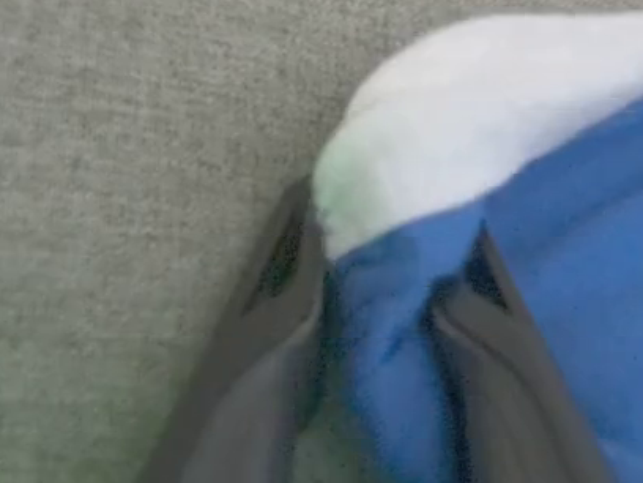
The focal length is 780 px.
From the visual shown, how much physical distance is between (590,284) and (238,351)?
56mm

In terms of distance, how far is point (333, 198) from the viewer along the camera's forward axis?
0.322ft

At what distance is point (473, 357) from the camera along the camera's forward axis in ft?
0.28

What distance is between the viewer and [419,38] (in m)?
0.12

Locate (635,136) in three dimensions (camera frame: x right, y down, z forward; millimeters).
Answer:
(51, -17, 124)

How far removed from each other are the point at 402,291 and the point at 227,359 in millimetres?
23

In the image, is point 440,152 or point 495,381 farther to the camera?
point 440,152

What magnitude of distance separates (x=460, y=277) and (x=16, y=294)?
52 millimetres

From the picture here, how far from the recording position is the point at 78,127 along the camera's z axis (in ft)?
0.32

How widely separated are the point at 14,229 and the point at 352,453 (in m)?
0.05

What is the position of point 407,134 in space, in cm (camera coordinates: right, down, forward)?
(1.1, -1.4, 10.0)

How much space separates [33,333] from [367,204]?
0.137 ft

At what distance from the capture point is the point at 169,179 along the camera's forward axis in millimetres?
100

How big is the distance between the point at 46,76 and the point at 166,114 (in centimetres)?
1.6

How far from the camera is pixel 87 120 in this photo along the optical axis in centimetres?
9.8

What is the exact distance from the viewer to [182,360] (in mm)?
95

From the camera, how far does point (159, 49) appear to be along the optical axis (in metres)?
0.10

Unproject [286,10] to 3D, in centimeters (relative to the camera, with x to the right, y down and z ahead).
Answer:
(-0.5, -3.4, 11.1)

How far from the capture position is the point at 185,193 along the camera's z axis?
100 mm
